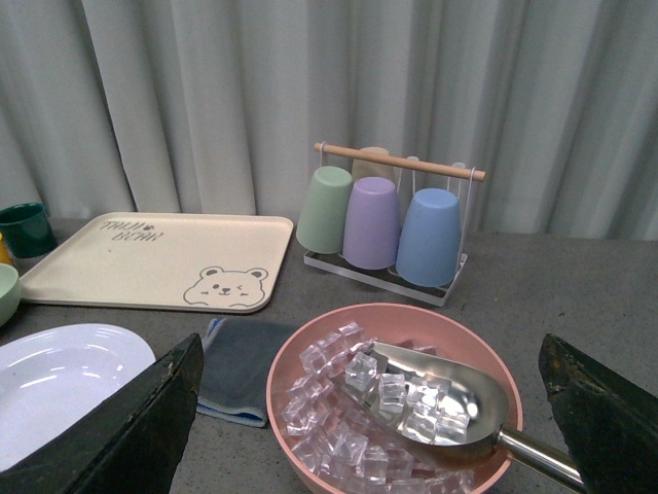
Point 49,118 — depth? -> That's 0.692 m.
Let me know the depth of point 167,227. -> It's roughly 0.760 m from the lens.
Which one is farther, camera-wise: point 40,230 or point 510,377? -> The more distant is point 40,230.
